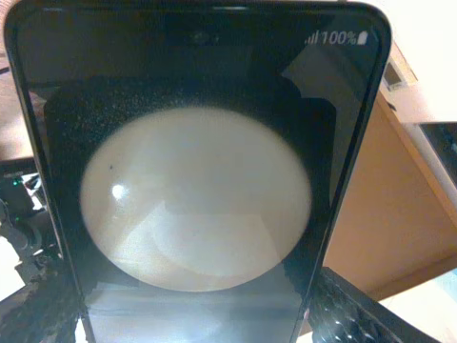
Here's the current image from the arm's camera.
**Sideways and up-down adjustment to point the claw at the phone located at (197, 100)?
A) right by 0.1 centimetres / up by 5.7 centimetres
B) right by 0.1 centimetres / down by 5.7 centimetres**
A

